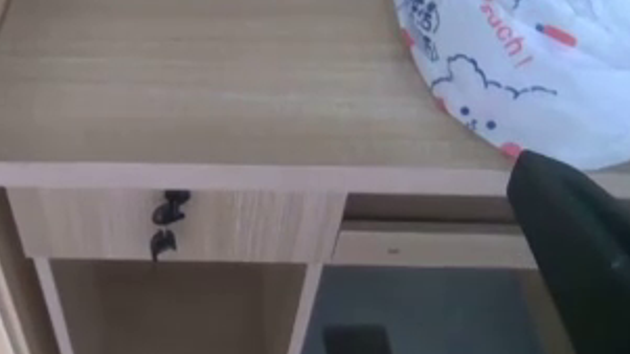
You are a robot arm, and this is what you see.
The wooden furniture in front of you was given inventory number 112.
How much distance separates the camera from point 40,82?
516 mm
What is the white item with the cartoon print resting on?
The wooden top surface
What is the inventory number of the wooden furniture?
112
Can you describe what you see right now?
I see a light wood-grain desk or cabinet with a drawer that has keys hanging from it, open spaces below, and a white item with cartoon prints on top, with dark gripper parts in the foreground.
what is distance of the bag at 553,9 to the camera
493 mm
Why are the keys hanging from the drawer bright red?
They aren't red; they're black.
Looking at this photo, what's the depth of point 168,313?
952 mm
